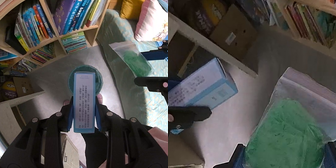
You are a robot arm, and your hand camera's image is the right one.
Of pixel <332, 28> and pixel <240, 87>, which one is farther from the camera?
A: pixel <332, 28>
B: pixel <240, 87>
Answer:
B
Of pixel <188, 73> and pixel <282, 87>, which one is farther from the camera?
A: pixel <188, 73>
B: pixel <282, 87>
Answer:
A
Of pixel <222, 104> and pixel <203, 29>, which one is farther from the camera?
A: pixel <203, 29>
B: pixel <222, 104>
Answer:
B
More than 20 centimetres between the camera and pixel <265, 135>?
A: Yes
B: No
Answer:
B
